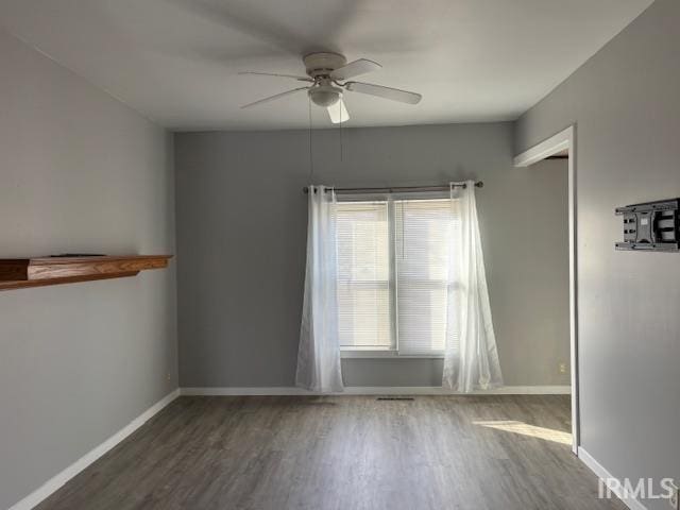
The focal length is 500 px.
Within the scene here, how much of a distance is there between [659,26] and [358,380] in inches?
148

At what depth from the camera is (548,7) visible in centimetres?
251

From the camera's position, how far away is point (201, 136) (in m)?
5.06

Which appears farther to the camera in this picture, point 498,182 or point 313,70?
point 498,182

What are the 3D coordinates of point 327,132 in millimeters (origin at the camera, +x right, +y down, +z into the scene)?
(-123, -1234, 5016)

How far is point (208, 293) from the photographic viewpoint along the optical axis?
16.6 feet

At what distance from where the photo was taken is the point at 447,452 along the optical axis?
360 centimetres

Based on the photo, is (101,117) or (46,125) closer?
(46,125)

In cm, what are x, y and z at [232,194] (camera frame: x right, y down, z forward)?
(-109, -61, 504)

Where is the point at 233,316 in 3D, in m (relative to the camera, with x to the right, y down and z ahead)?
(-1.08, 0.62, 5.05)

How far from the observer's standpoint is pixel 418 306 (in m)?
4.91

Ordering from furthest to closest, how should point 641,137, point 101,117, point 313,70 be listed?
point 101,117 → point 313,70 → point 641,137

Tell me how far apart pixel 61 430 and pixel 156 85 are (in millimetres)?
2412

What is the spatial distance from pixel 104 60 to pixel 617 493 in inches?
158

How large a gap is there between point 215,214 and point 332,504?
3098mm

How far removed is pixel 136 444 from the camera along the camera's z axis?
150 inches

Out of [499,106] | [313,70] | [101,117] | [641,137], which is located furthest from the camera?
[499,106]

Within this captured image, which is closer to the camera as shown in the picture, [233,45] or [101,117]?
[233,45]

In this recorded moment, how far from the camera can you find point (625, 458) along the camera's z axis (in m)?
2.81

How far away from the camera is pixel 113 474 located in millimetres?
3311

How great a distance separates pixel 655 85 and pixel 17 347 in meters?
3.61

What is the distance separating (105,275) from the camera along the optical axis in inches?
132

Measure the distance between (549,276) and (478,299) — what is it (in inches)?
30.6
